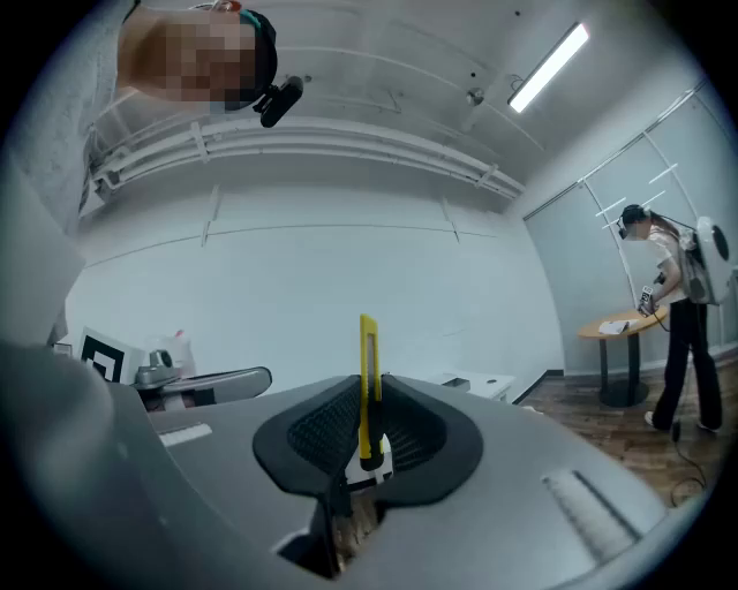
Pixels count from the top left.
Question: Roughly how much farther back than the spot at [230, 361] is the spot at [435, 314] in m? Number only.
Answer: 0.52

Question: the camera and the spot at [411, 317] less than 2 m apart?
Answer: Yes

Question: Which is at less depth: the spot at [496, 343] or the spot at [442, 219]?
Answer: spot at [496, 343]

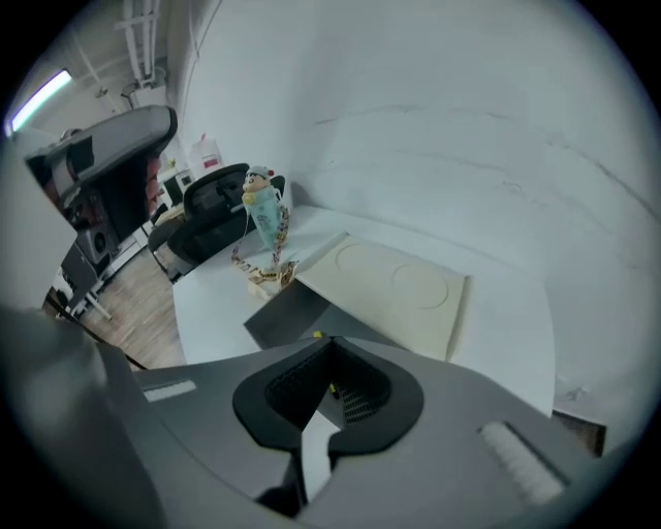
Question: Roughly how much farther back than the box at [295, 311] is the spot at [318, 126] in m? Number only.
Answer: 0.15

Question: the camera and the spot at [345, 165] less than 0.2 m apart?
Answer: No

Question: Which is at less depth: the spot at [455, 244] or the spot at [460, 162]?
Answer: spot at [460, 162]

